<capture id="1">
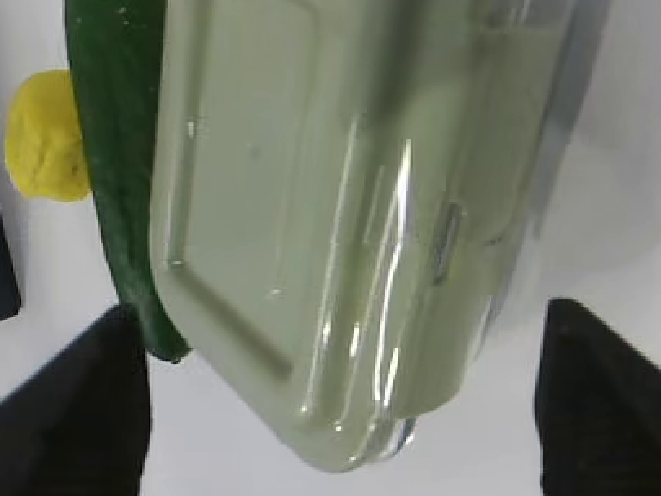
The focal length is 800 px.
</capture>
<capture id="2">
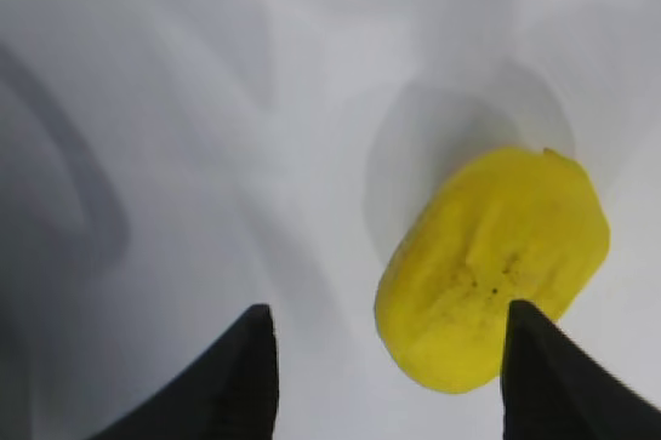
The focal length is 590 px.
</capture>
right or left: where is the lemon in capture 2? right
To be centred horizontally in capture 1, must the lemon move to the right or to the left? right
